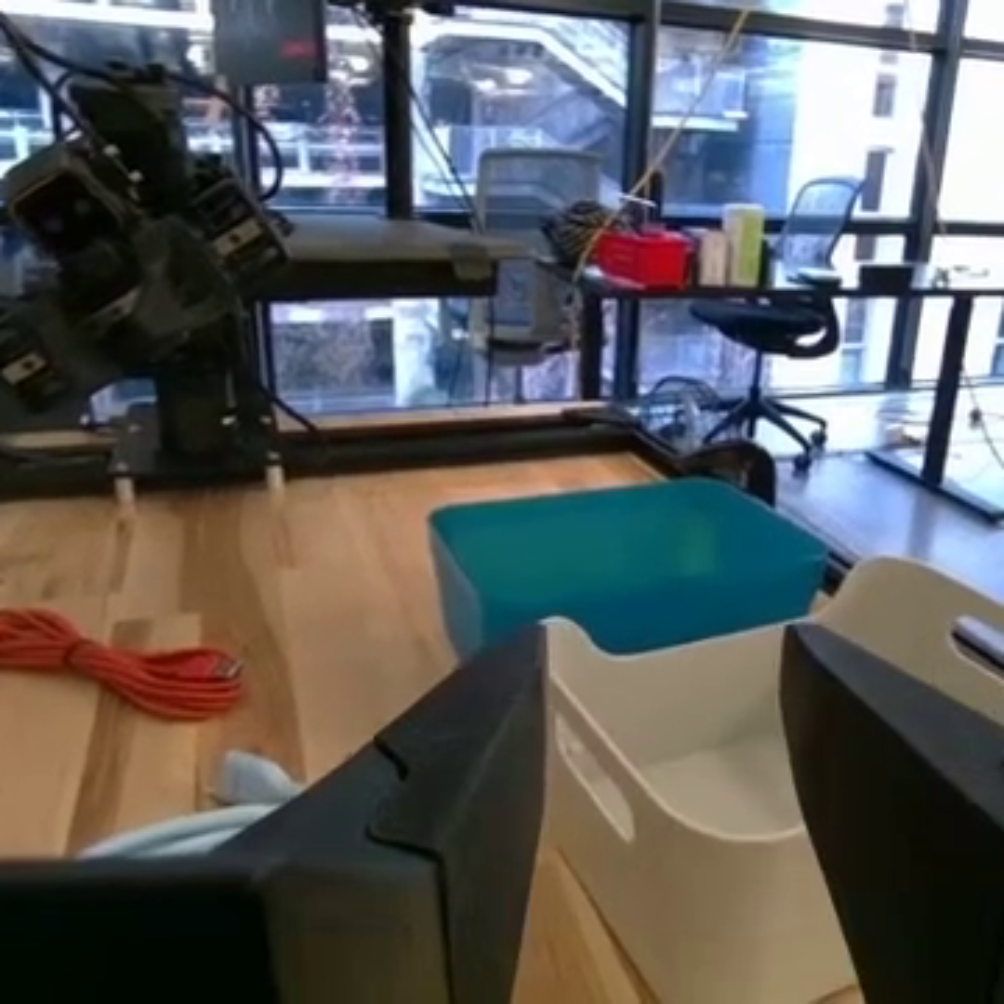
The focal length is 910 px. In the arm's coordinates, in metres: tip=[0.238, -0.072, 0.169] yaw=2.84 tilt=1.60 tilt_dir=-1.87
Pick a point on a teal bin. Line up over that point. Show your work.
Teal bin: pixel (706, 539)
Going straight down, the gripper lands: below the image
Error right in the image ≈ 0.059 m
Error up in the image ≈ 0.408 m
Image right, in the arm's axes = (cos(yaw), sin(yaw)) = (cos(2.84), sin(2.84)) = (-0.955, 0.297)
Image up, in the arm's axes = (-sin(yaw), cos(yaw)) = (-0.297, -0.955)
Move = error right × image right + error up × image up = 0.059 × (-0.955, 0.297) + 0.408 × (-0.297, -0.955) = (-0.178, -0.372) m
New position = tip + move = (0.238, -0.072) + (-0.178, -0.372) = (0.060, -0.444) m
Distance to move = √((-0.178)² + (-0.372)²) = 0.412 m
Lined up before the move (within 0.02 m)? 0.412 ≥ 0.02, so no
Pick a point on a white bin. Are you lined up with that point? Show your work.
White bin: pixel (676, 821)
Going straight down, the gripper lands: below the image
Error right in the image ≈ 0.014 m
Error up in the image ≈ 0.101 m
Image right, in the arm's axes = (cos(yaw), sin(yaw)) = (cos(2.84), sin(2.84)) = (-0.955, 0.297)
Image up, in the arm's axes = (-sin(yaw), cos(yaw)) = (-0.297, -0.955)
Move = error right × image right + error up × image up = 0.014 × (-0.955, 0.297) + 0.101 × (-0.297, -0.955) = (-0.043, -0.092) m
New position = tip + move = (0.238, -0.072) + (-0.043, -0.092) = (0.195, -0.164) m
Distance to move = √((-0.043)² + (-0.092)²) = 0.102 m
Lined up (within 0.02 m)? 0.102 ≥ 0.02, so no
